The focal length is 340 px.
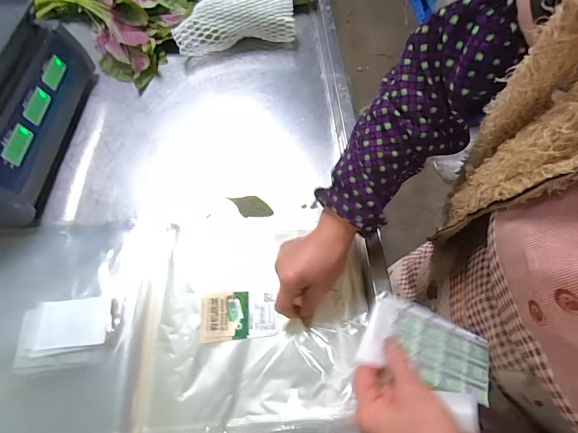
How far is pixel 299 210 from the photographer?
503 mm

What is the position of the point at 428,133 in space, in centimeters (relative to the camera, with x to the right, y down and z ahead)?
(14.2, -8.3, 34.3)

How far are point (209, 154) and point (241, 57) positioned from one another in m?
0.23

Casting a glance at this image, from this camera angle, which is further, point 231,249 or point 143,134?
point 143,134

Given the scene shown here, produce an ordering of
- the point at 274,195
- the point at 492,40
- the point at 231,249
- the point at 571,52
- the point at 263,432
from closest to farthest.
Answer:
the point at 571,52 < the point at 492,40 < the point at 263,432 < the point at 231,249 < the point at 274,195

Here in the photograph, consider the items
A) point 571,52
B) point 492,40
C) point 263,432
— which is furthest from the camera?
point 263,432

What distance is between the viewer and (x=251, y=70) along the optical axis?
0.64 m

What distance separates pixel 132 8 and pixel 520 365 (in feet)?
2.62

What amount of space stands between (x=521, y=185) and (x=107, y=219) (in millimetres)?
497

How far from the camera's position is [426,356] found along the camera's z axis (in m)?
0.33

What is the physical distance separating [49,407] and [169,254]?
0.21 meters

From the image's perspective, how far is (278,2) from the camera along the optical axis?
0.62m

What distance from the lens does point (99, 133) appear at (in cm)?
58.3

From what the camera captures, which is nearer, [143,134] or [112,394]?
[112,394]

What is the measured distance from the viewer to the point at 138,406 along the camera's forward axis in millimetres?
377

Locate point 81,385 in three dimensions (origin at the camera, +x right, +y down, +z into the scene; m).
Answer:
(-0.232, 0.190, 0.396)

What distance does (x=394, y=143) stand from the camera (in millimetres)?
353

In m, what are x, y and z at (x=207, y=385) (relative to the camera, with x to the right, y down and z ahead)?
(-0.092, 0.192, 0.392)

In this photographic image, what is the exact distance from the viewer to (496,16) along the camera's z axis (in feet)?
0.83

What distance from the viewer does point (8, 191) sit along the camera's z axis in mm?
466

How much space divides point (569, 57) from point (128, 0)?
27.89 inches

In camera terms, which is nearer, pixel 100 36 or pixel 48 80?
pixel 48 80

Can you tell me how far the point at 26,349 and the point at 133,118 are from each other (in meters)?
0.37
